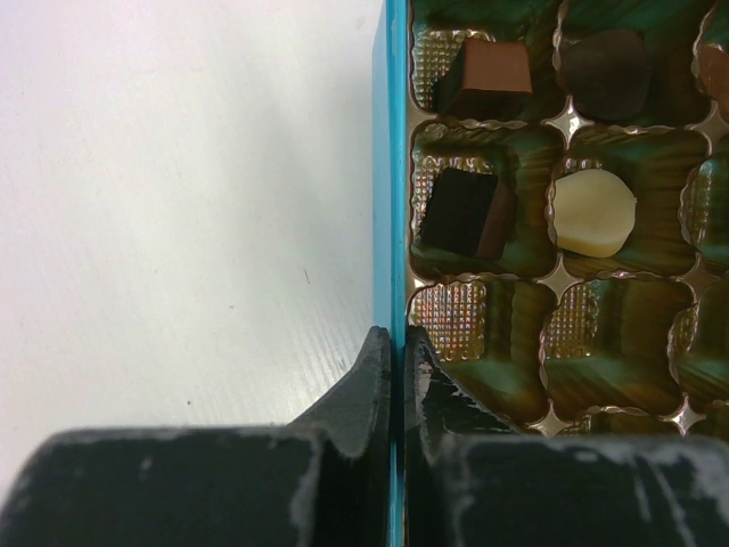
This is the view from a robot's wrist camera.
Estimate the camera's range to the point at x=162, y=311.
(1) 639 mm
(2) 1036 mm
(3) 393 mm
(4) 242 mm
(4) 242 mm
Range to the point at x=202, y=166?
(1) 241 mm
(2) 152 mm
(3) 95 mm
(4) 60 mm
(1) 241 mm
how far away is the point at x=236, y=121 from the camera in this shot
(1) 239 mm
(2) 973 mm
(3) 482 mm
(1) 239 mm
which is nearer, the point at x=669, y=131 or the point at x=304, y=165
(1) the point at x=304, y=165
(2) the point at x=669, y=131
(2) the point at x=669, y=131
